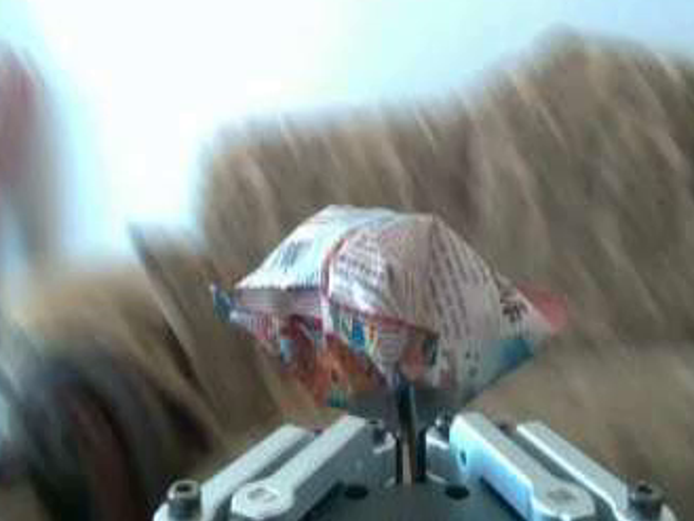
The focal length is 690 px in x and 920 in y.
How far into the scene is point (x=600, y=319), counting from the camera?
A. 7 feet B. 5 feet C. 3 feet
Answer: B
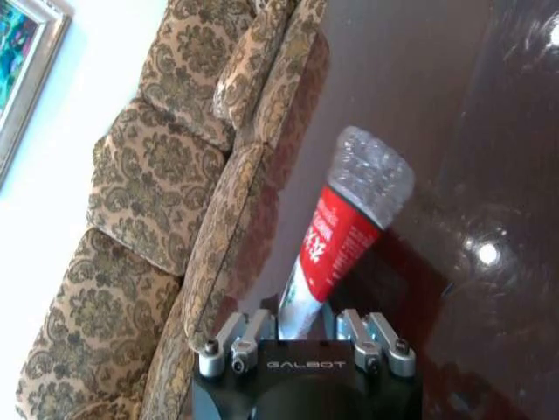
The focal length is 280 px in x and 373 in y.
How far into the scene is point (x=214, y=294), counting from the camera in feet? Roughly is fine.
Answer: 3 feet.
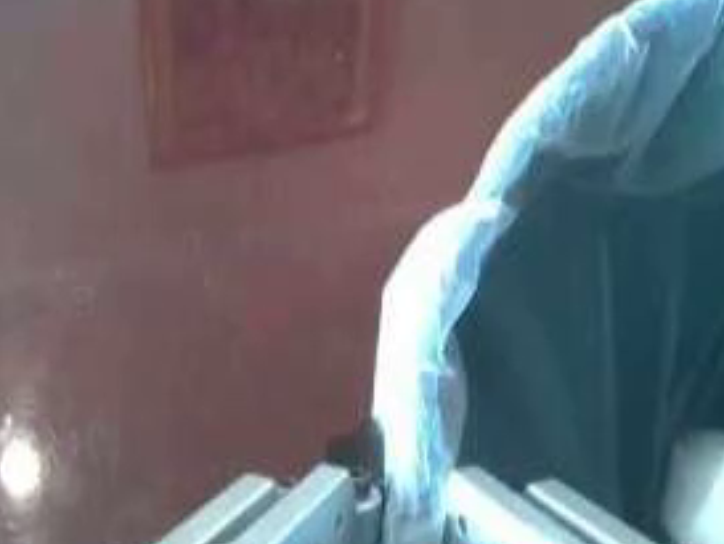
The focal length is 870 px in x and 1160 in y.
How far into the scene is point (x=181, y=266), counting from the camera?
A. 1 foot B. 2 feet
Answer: B
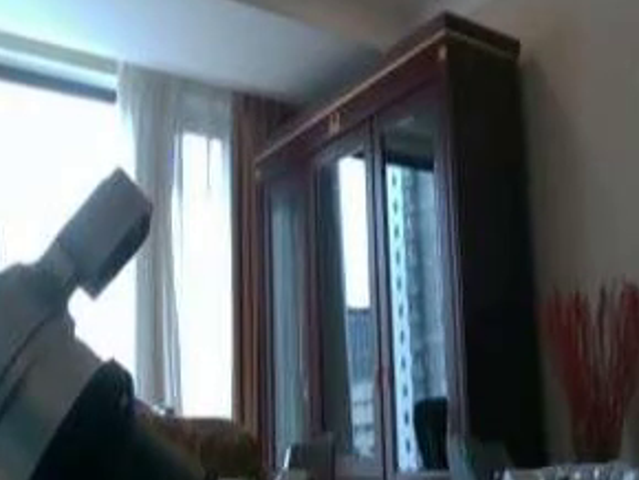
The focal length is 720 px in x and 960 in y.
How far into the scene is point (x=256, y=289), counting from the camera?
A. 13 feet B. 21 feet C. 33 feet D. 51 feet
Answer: A
